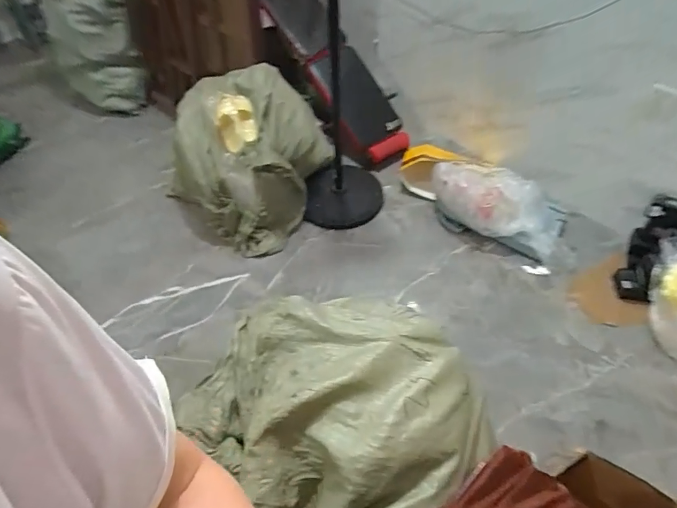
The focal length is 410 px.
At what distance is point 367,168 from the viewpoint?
2045 millimetres

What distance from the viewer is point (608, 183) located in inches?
64.17

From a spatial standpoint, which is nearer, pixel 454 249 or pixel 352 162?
pixel 454 249

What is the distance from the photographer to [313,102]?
2.060 m

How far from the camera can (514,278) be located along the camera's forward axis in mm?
1644

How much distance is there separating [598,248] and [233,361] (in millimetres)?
1555

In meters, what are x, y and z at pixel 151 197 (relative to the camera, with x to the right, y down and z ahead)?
(-0.935, -0.282, 2.046)

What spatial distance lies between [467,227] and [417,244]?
0.226 metres

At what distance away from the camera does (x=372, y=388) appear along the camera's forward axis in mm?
824

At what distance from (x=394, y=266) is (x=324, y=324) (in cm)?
80.8

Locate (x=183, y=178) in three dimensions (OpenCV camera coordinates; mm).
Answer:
(-664, -324, 1757)

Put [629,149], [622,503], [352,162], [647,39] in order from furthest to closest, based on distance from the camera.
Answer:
[352,162], [629,149], [647,39], [622,503]

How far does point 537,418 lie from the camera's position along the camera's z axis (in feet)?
4.223

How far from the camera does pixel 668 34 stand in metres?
1.227

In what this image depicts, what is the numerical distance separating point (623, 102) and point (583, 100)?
15.0cm

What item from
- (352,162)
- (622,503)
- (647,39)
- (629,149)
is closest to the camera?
(622,503)

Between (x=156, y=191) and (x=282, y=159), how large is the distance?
2.570 feet

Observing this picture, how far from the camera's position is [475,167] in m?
1.722

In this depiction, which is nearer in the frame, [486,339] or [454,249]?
[486,339]

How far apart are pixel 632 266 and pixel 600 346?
320 millimetres

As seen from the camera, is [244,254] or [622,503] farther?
[244,254]

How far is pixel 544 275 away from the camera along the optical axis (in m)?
1.615

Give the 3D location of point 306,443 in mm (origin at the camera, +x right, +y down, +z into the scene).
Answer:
(-64, 373, 806)
